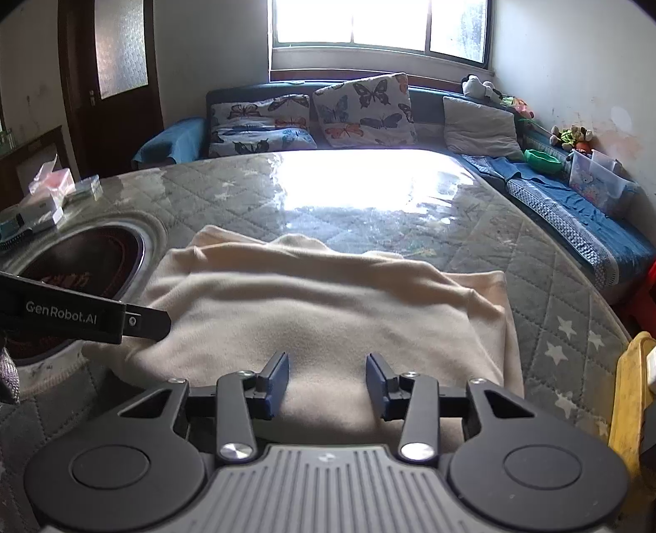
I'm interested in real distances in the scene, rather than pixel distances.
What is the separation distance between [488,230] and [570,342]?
0.173 metres

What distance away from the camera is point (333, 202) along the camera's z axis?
37.0 cm

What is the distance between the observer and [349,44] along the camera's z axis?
2220 millimetres

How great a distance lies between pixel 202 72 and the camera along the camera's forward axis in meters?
1.655

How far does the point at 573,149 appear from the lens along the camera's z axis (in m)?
1.468

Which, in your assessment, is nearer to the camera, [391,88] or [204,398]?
[204,398]

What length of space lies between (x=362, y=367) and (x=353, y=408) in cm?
2.7

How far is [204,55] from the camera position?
62.79 inches

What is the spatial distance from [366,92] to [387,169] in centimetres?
153.5

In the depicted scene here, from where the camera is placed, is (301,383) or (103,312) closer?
(103,312)

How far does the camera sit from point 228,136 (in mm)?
1583

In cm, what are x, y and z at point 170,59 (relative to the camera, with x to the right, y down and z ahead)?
(-105.2, -142.5, 155.2)

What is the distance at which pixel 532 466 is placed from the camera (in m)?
0.042

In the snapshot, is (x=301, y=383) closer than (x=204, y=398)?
No

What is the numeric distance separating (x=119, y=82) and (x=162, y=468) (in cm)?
286.1

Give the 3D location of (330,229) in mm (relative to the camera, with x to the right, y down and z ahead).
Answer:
(2, -38, 318)

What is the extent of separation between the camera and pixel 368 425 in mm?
127

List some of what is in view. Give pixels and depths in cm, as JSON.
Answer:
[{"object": "blue sofa", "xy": [577, 214], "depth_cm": 112.7}]
